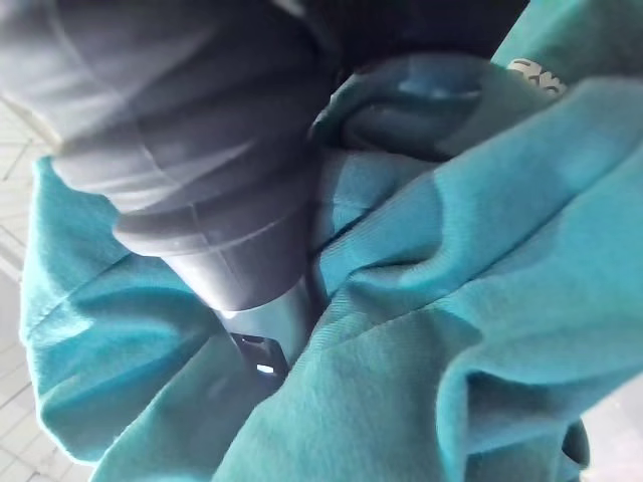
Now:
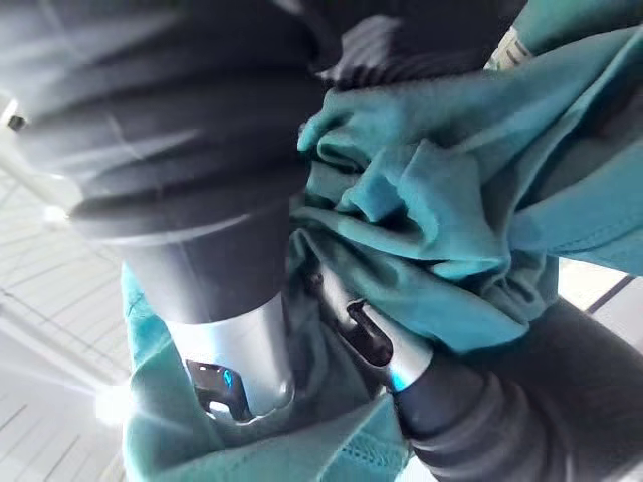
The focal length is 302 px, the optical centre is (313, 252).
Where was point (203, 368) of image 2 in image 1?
moved
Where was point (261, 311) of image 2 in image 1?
on the gripper
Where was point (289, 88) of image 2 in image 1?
on the gripper
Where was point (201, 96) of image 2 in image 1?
on the gripper
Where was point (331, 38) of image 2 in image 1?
on the gripper
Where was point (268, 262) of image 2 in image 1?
on the gripper
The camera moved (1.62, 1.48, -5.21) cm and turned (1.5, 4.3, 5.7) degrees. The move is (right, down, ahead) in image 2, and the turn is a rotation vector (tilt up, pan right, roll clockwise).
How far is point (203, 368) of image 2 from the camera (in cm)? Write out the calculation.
Same point in image 1: it moved, so can't triangulate
Depth by eye: about 7.7 cm
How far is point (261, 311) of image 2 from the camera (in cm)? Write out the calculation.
Same point in image 1: it moves with the camera, so can't triangulate
Depth by eye: about 7.7 cm
